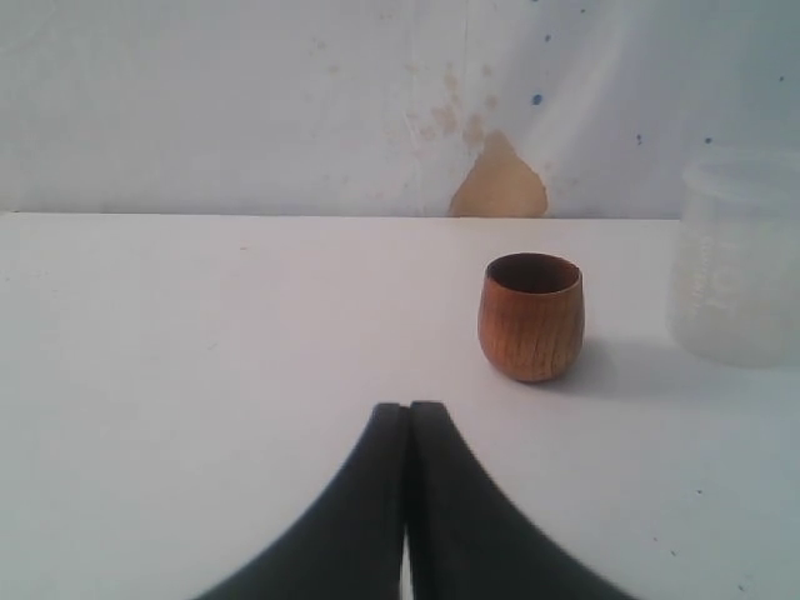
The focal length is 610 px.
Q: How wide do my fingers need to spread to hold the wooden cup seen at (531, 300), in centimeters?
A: approximately 7 centimeters
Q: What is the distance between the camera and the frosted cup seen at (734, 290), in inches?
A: approximately 17 inches
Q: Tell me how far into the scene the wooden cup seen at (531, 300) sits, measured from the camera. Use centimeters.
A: approximately 41 centimeters
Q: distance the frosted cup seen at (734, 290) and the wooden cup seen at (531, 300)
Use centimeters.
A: approximately 16 centimeters
